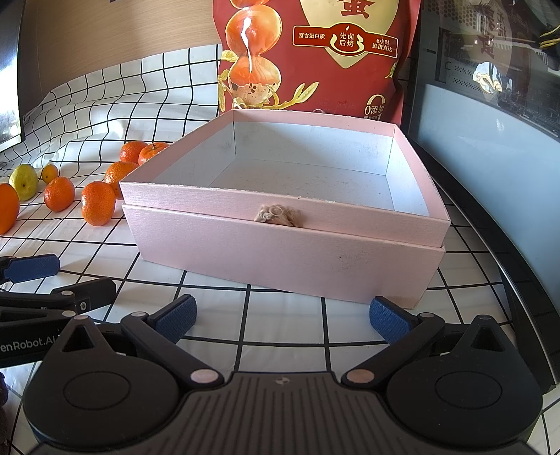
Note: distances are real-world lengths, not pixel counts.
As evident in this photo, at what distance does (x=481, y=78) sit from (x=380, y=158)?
184mm

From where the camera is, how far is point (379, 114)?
0.276 metres

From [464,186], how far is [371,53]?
0.170 metres

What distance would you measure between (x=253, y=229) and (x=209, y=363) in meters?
0.077

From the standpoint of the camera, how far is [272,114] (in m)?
0.288

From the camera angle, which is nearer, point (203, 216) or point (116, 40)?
point (203, 216)

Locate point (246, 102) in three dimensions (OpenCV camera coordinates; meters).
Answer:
(-0.043, -0.160, 0.310)

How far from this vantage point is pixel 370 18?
8.23 inches

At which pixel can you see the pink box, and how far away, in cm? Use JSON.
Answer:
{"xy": [280, 252], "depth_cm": 14.7}

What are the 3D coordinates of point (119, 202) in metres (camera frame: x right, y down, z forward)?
(-0.180, -0.030, 0.258)

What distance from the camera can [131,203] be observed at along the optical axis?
15.4 centimetres

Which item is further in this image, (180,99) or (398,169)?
(180,99)

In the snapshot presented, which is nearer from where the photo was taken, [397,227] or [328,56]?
[397,227]

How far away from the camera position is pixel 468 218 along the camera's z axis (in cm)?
19.3

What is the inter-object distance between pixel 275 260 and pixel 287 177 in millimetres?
152

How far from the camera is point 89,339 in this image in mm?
62

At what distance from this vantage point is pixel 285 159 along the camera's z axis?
312 millimetres

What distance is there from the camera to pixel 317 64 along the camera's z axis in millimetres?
255
